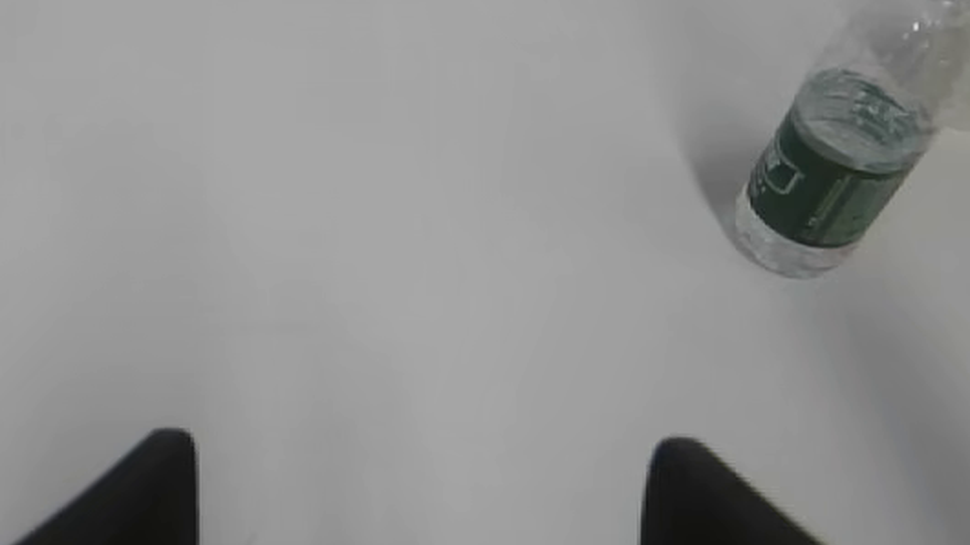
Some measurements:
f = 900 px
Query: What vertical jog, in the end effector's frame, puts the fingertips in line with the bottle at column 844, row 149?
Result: Down 2.5 centimeters
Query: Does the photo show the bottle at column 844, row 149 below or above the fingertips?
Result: Above
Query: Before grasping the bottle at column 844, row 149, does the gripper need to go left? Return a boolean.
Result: False
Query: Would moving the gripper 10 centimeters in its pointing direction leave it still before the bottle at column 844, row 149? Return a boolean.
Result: True
